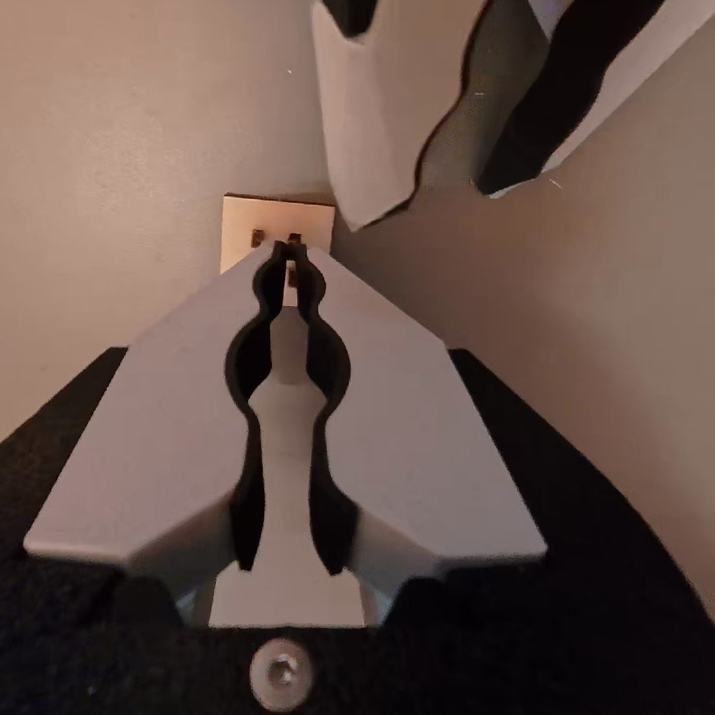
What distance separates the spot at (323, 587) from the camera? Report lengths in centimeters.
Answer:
22.7 cm.
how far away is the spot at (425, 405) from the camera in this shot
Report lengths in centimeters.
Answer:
8.9 cm.
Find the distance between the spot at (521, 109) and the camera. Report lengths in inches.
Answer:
5.0 in.
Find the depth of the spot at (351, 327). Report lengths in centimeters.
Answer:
10.3 cm.
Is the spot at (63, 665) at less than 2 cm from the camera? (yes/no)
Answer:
No.
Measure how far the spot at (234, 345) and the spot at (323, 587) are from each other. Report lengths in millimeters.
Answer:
162 mm.
